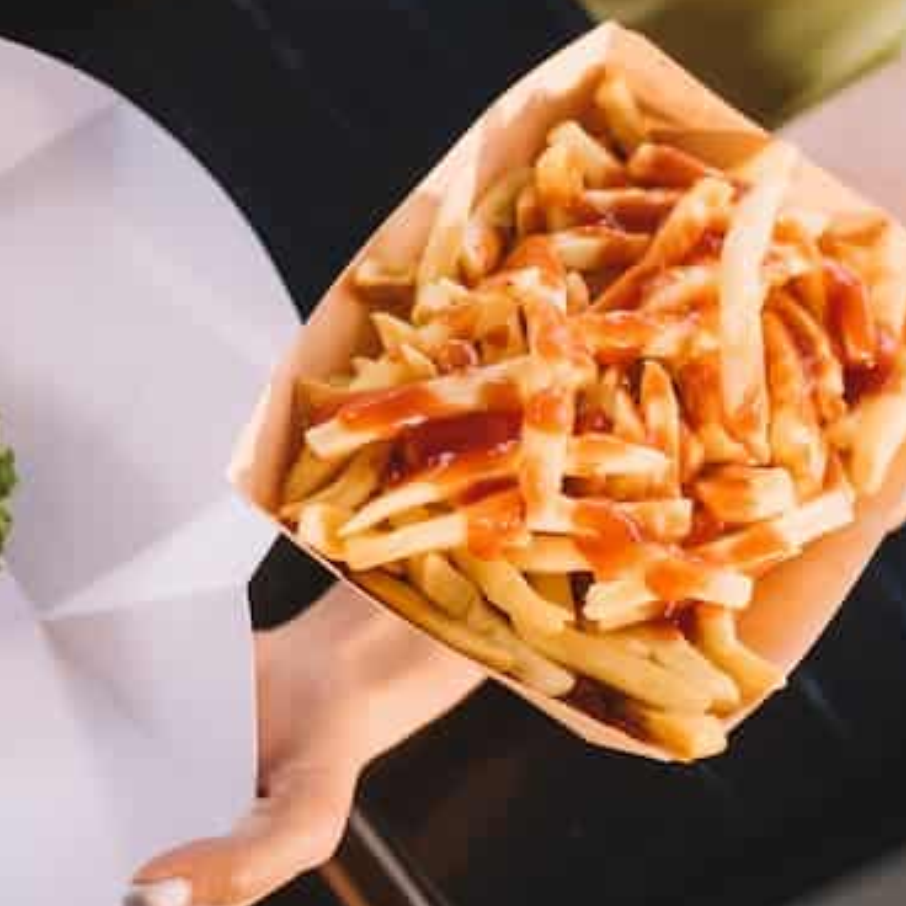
The kraft paper fry holder closer than 40 cm to the lens? Answer: no
Which is at less depth: point (855, 697) or the french fries? Answer: the french fries
Which is farther out, point (606, 343) or point (304, 638)? Answer: point (304, 638)
Is point (478, 715) less than 110 cm away from where the picture was taken? Answer: yes
